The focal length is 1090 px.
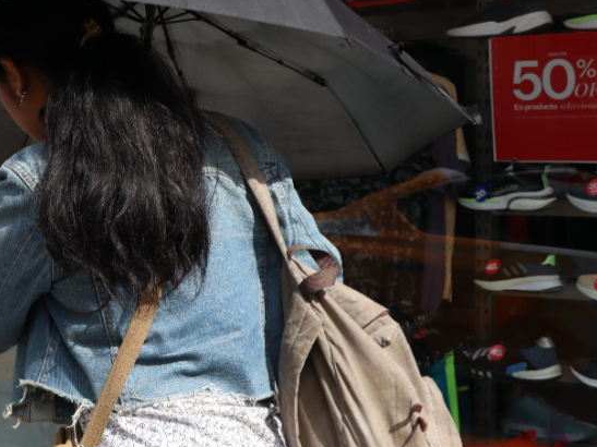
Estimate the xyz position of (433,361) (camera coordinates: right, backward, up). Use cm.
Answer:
(42, -357, -44)

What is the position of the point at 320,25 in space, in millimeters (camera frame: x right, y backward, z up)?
(35, -1825, 328)

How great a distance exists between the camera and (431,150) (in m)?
3.46

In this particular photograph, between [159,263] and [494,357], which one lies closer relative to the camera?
[159,263]

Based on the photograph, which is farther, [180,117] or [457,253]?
[457,253]

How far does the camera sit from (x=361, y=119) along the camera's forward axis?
91.3 inches

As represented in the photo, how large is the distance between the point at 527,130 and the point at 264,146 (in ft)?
5.51

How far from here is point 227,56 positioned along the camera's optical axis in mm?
2297

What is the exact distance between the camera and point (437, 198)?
3508mm

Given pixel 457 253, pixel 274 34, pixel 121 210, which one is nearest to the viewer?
pixel 121 210

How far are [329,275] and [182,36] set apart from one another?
784 mm

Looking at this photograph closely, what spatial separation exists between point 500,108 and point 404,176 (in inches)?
13.9

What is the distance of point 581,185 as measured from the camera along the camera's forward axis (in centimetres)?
334

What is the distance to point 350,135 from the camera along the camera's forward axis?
7.77 feet

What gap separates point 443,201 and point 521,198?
23 centimetres

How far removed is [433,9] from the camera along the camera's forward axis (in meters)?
3.48

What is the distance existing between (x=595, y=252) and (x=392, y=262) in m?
0.61

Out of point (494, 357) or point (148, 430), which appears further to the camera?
point (494, 357)

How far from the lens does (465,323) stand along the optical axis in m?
3.53

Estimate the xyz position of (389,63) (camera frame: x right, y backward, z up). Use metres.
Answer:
(0.17, -2.07, 0.30)

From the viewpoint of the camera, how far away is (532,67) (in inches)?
133

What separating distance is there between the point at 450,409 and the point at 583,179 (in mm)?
842

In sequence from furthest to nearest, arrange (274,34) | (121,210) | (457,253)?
(457,253) > (274,34) > (121,210)
